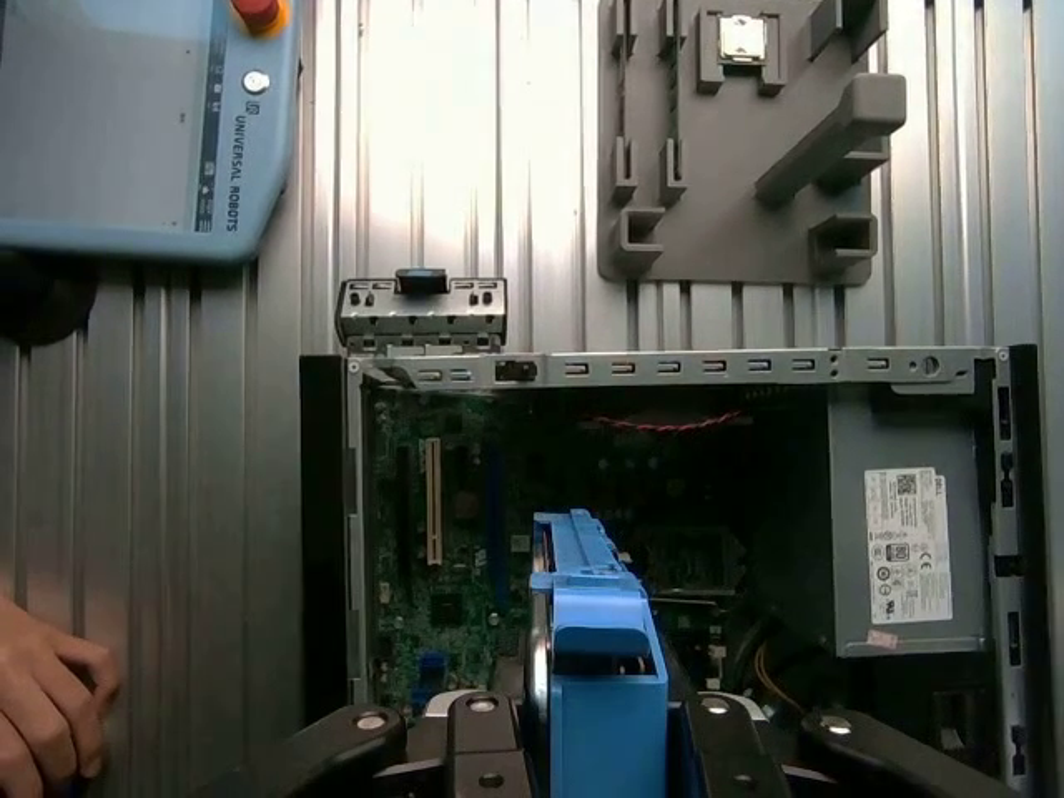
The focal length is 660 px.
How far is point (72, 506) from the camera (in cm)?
46.3
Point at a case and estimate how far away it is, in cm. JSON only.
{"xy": [667, 368], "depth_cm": 31.3}
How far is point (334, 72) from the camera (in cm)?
48.4
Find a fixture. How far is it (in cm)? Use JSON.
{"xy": [748, 150], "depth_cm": 48.9}
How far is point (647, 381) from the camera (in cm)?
31.2
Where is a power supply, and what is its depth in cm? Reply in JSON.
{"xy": [906, 549], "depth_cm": 33.0}
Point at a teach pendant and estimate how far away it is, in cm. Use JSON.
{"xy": [133, 117], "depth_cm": 44.7}
